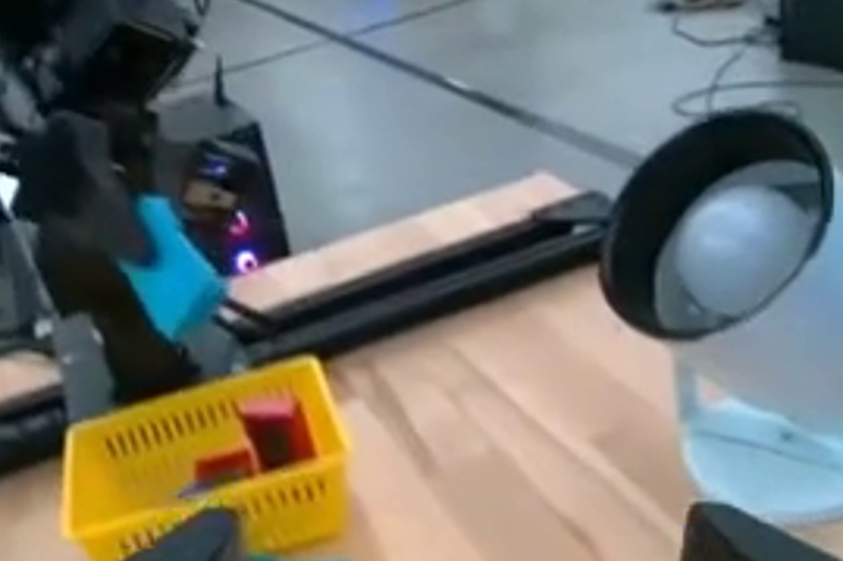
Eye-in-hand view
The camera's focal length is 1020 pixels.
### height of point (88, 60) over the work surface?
25.6 centimetres

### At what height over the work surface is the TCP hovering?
28.0 centimetres

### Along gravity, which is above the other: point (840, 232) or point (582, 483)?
point (840, 232)

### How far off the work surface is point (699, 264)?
13.2 centimetres

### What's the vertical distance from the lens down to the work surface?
35.5 centimetres

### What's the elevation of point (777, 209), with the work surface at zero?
15.4 centimetres

